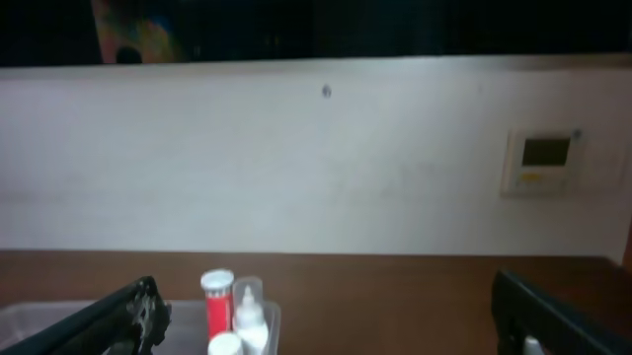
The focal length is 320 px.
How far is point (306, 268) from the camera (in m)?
0.62
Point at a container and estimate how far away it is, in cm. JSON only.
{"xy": [27, 319], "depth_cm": 36.8}
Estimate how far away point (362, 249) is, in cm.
67.6
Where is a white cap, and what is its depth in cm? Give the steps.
Position in the image: (215, 281)
Edge pixels: (200, 281), (233, 278)
Size in the image = √((233 − 200)² + (281 − 278)²) = 33 px
Actual size ≈ 3.4 cm
Depth = focal length × actual size / size in the image = 320 × 3.4 / 33 = 33.0 cm
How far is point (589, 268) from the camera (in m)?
0.61
